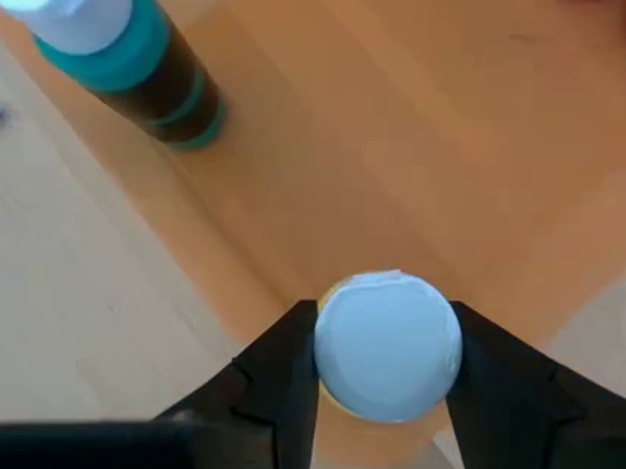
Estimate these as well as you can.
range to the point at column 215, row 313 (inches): 7.9
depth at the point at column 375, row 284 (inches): 3.5
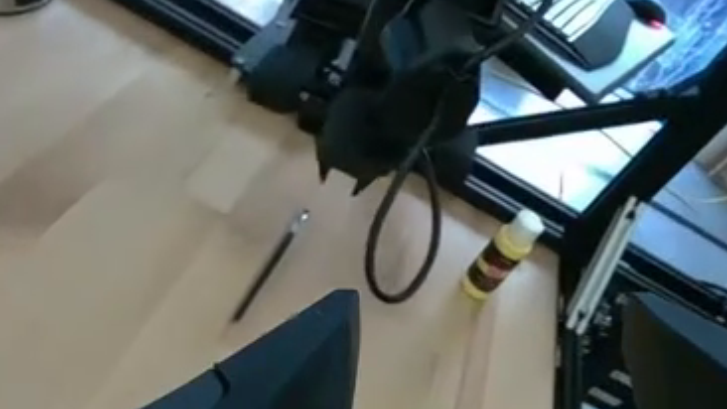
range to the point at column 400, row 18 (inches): 16.3
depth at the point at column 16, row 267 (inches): 17.5
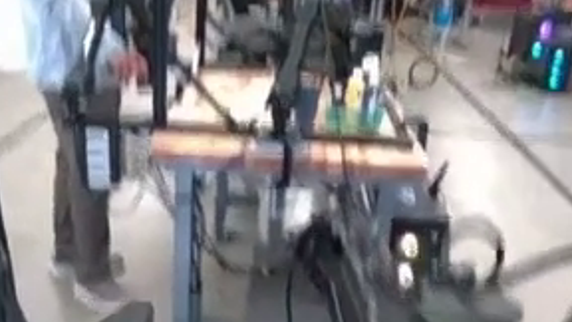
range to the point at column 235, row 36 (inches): 115.3
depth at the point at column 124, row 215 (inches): 125.4
